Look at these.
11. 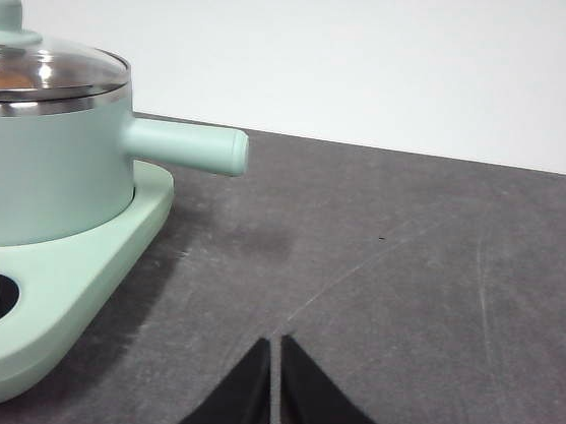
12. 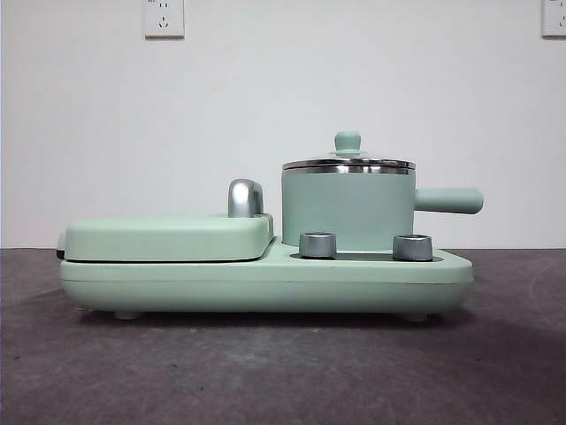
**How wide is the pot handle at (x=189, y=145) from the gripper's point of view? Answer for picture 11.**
Approx. 2.8 cm

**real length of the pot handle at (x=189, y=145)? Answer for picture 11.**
Approx. 8.2 cm

